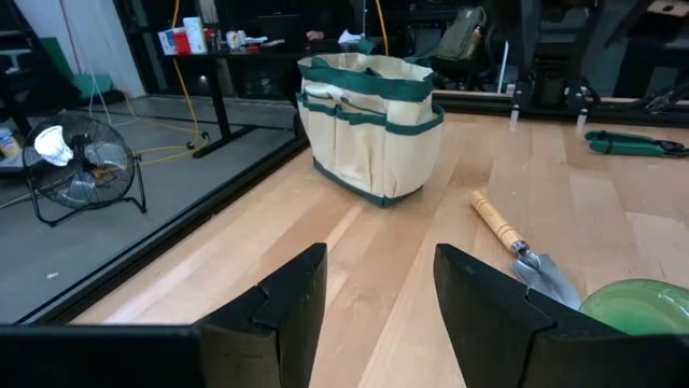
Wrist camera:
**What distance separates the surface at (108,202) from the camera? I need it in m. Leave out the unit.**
1.94

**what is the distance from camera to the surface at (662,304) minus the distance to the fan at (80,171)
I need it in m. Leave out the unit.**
-1.69

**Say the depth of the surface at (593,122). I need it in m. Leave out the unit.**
0.58

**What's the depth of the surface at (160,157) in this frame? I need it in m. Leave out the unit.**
2.65

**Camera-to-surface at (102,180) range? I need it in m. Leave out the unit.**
1.90

